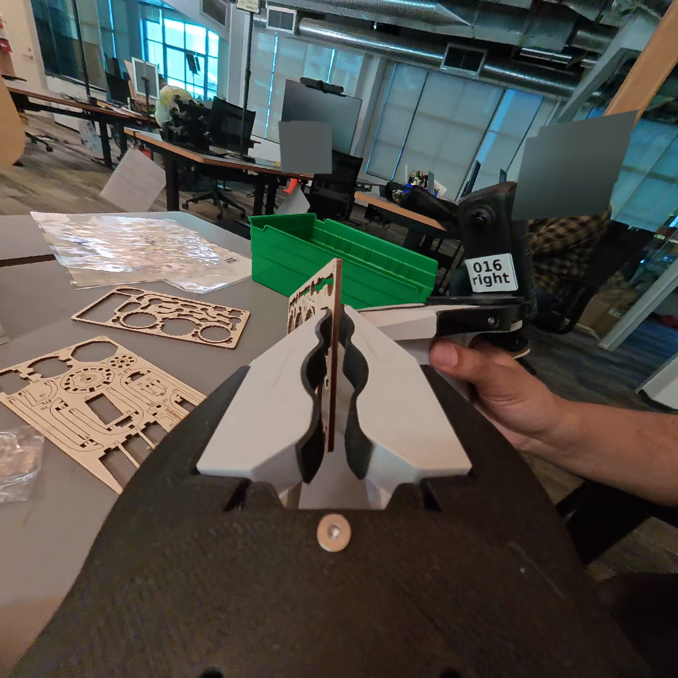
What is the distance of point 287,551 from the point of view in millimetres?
48

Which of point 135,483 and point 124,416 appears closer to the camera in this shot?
point 135,483

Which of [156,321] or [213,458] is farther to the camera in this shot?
[156,321]

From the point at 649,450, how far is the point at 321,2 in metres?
6.485

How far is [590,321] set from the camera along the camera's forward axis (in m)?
3.521

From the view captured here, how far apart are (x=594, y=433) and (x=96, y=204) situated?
3590 mm

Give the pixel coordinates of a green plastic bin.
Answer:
(343, 253)

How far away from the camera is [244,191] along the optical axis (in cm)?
470.7

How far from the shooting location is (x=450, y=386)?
0.087 metres

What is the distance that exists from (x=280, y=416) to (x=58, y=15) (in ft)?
26.273

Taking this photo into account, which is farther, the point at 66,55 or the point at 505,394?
the point at 66,55

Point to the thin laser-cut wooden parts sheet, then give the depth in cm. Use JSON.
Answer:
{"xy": [334, 330], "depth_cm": 13.1}

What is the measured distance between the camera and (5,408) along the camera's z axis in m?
0.207

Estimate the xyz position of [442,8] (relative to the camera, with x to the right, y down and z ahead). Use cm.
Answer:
(132.4, -420.6, 362.2)

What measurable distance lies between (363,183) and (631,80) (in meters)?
3.059

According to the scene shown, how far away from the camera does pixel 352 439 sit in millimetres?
77

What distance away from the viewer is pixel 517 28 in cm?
352.0

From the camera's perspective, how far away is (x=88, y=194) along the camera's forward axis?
8.950 feet

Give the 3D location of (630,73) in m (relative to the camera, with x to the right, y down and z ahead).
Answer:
(1.814, -1.652, 1.768)
